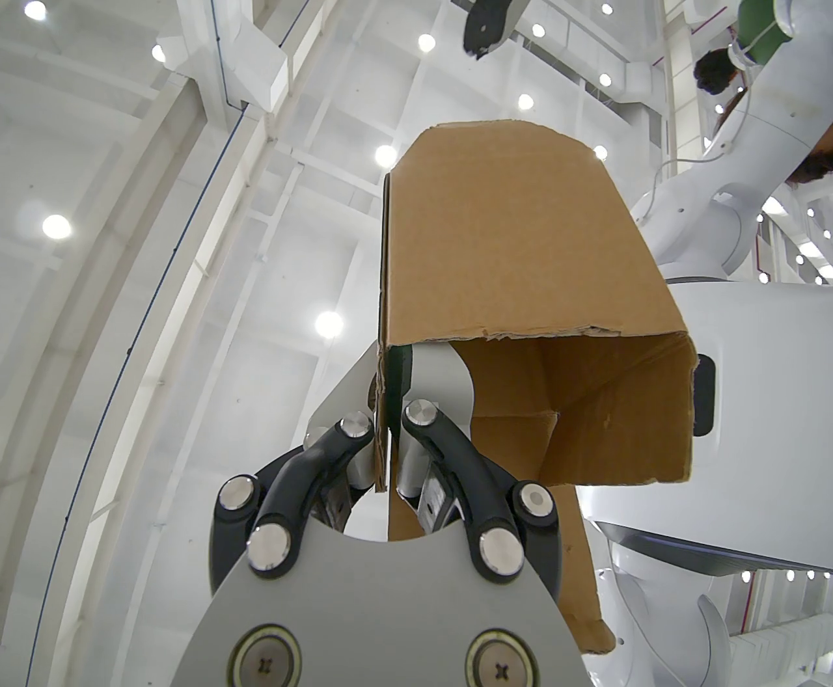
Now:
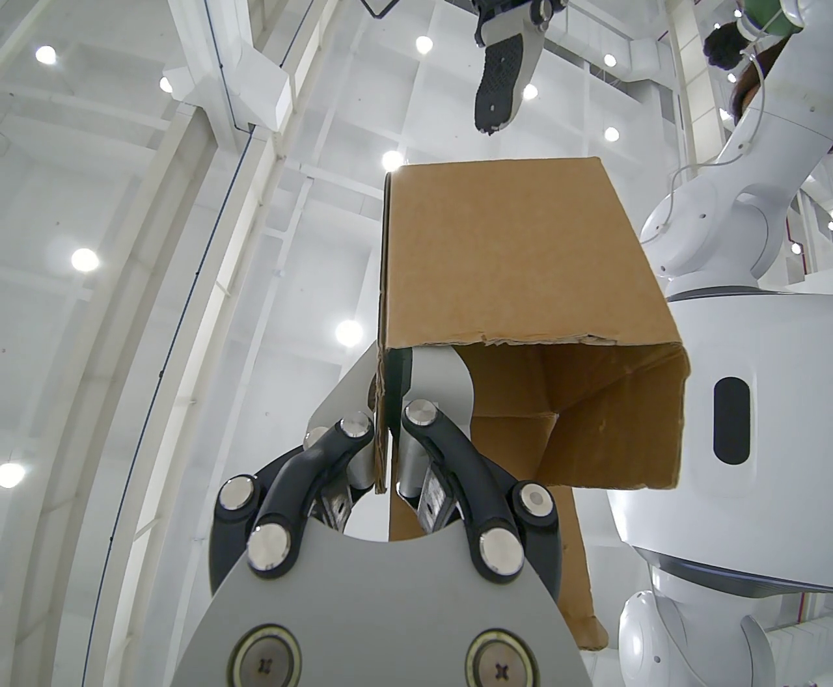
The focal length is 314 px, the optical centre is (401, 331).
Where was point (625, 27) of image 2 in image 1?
[623, 49]
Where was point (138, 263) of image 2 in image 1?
[113, 235]
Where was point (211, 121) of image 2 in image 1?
[202, 95]
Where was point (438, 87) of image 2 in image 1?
[437, 87]
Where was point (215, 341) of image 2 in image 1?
[188, 321]
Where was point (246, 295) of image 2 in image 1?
[225, 276]
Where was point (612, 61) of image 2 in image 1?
[607, 81]
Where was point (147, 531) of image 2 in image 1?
[105, 513]
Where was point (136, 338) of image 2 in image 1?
[105, 313]
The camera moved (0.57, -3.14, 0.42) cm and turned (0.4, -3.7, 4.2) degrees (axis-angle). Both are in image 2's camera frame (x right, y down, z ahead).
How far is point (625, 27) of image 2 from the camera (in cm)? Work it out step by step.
Match in image 1: (623, 49)
Lens distortion: too large to triangulate
Estimated depth ≈ 392.8 cm
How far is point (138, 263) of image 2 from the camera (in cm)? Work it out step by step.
Match in image 1: (113, 235)
Lens distortion: too large to triangulate
Estimated depth ≈ 300.5 cm
